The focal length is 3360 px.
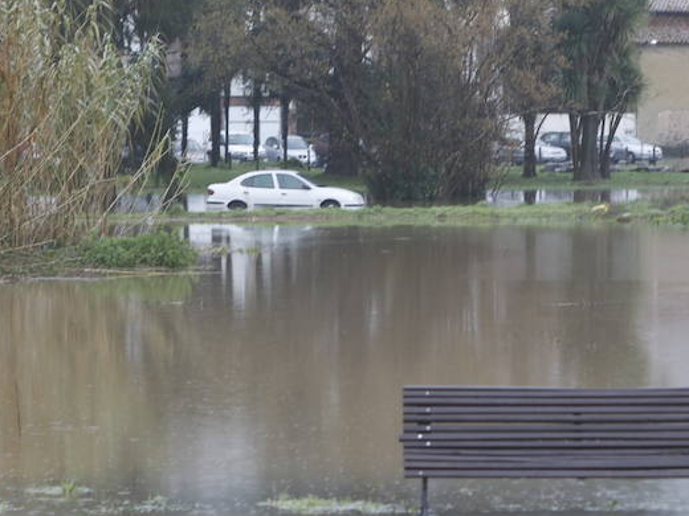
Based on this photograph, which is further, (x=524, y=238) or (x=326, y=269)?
(x=524, y=238)

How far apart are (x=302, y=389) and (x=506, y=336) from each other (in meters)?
6.19

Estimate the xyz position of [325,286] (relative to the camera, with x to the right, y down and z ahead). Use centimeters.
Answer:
(-26, 38, 4481)

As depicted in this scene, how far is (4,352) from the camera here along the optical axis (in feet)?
104

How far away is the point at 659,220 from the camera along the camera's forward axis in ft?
226

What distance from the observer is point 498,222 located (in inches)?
2791

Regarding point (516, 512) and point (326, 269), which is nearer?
point (516, 512)

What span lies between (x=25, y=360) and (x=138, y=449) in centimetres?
821

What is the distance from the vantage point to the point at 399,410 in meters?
25.4

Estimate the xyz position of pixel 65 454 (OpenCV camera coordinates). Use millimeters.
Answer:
(-1847, 1303, 22203)

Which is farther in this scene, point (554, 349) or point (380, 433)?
point (554, 349)

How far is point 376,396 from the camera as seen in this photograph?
87.8ft

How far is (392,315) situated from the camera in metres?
37.7

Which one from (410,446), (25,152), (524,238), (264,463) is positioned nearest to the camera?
(410,446)

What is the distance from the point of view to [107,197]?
47.9 meters

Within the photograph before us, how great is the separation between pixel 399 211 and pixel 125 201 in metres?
25.1

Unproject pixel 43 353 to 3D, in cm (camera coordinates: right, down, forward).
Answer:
(-282, 90, 3142)

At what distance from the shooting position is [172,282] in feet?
150

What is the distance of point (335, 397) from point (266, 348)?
5903 millimetres

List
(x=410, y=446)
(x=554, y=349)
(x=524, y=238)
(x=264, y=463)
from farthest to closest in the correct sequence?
(x=524, y=238) → (x=554, y=349) → (x=264, y=463) → (x=410, y=446)

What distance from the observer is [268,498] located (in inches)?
770

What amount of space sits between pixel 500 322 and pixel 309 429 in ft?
39.8

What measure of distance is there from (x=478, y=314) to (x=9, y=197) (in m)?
9.24
